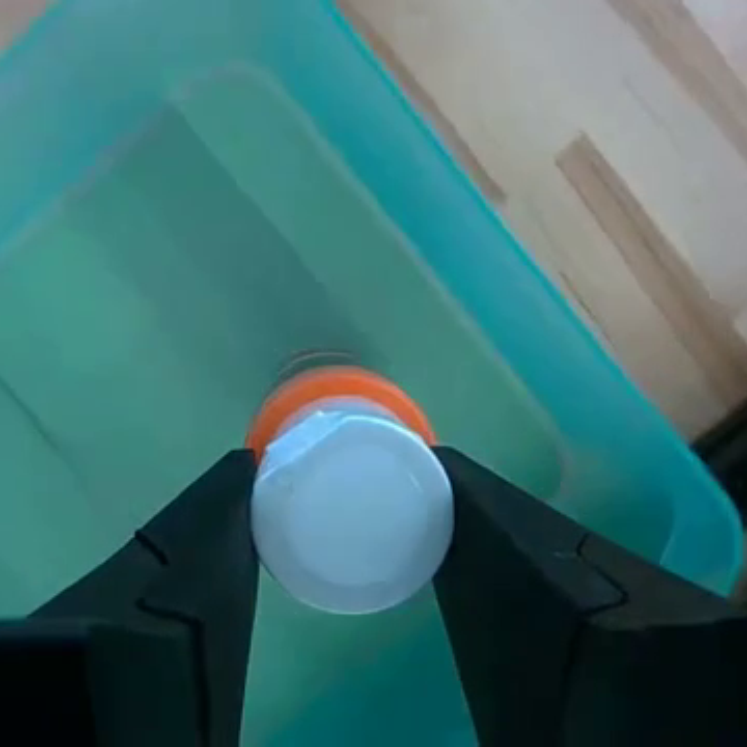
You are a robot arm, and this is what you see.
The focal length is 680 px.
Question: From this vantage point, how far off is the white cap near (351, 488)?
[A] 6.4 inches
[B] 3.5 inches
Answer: B

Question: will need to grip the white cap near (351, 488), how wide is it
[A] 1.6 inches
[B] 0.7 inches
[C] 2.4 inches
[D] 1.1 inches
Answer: D

